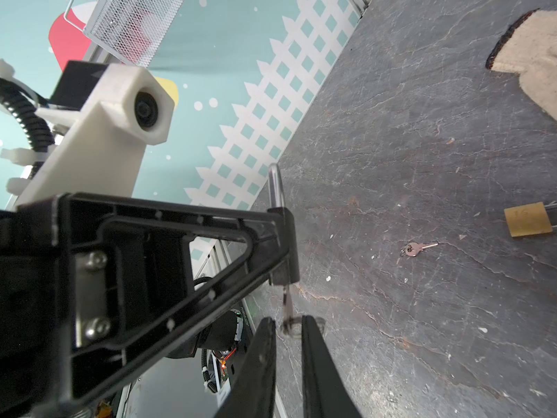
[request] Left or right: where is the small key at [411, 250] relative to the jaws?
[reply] Right
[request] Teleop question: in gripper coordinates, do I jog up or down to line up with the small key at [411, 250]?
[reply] Down
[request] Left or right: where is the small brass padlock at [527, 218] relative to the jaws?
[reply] Right
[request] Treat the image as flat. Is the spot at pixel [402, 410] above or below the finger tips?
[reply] Below
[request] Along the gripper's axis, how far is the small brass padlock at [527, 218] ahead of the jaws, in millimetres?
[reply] 99 millimetres
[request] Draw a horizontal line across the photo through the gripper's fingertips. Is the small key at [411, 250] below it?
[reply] No
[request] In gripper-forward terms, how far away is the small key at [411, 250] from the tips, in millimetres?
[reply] 145 millimetres
